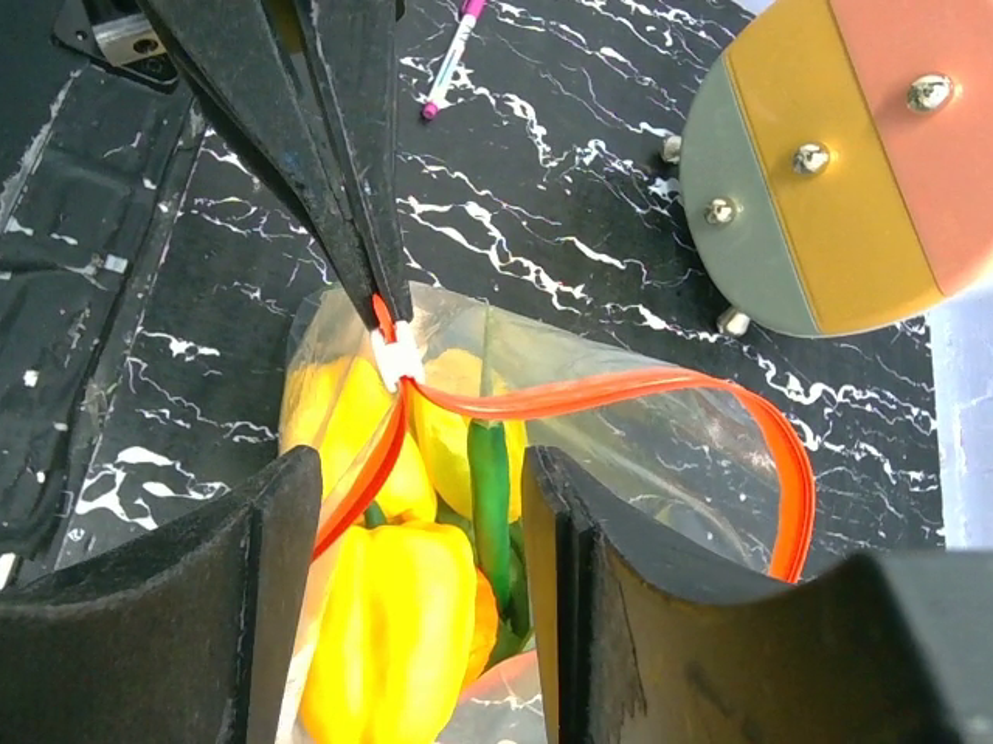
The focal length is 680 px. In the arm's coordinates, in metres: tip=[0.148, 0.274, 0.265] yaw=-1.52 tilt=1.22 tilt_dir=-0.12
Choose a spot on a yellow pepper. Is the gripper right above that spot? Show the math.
Yellow pepper: at (385, 678)
Going straight down, the gripper lands at: (388, 470)
Error right in the image ≈ 0.027 m
Error up in the image ≈ -0.055 m
Image right, in the arm's axes = (cos(yaw), sin(yaw)) = (cos(-1.52), sin(-1.52)) = (0.051, -0.999)
Image up, in the arm's axes = (-sin(yaw), cos(yaw)) = (0.999, 0.051)
Move = error right * image right + error up * image up = 0.027 * (0.051, -0.999) + (-0.055) * (0.999, 0.051) = (-0.054, -0.030) m
New position = tip + move = (0.148, 0.274) + (-0.054, -0.030) = (0.094, 0.244) m
Distance to move = sqrt((-0.054)^2 + (-0.030)^2) = 0.062 m
Lined up (within 0.02 m)? 0.062 >= 0.02, so no
